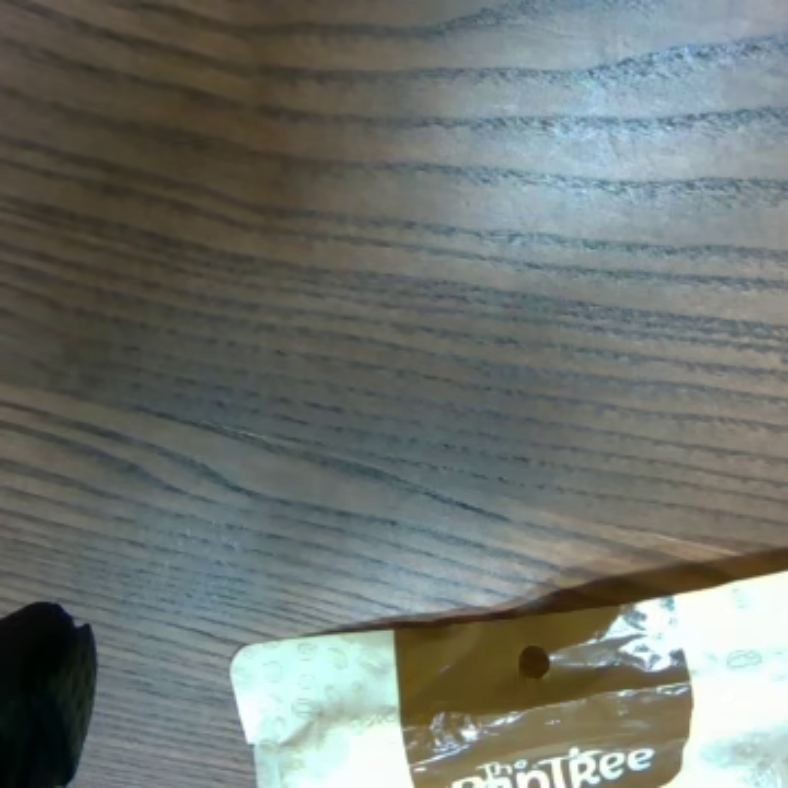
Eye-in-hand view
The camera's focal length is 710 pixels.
[request] how do i move the hand so it points straight at the brown pouch, left/right and up/down
I need it in centimetres. Roughly is fine. Use a full sentence.
[reply] The sideways and vertical offset from the gripper's axis to the brown pouch is 5 cm to the right and 7 cm down.
[request] How far must I push the gripper forward so the fingertips line up with the brown pouch in centimetres? Roughly is fine. Use a full sentence.
[reply] Along the tool axis, the brown pouch sits beyond the tool tip by 5 cm.
